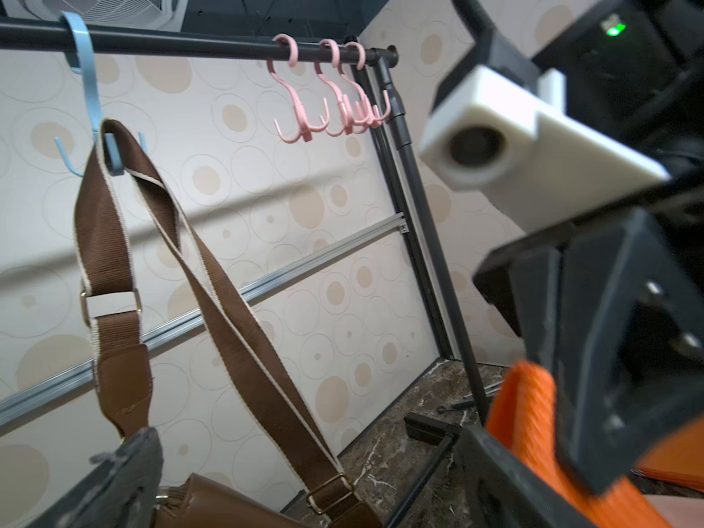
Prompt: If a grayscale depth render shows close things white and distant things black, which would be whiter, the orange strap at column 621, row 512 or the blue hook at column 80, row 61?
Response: The orange strap

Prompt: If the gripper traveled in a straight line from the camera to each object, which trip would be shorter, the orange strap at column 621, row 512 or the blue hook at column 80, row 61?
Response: The orange strap

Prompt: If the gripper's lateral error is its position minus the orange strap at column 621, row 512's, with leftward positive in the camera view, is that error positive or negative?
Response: Positive

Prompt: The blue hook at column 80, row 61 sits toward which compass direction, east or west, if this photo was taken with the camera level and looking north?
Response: West

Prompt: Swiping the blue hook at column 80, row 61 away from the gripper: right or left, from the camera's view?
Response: Left

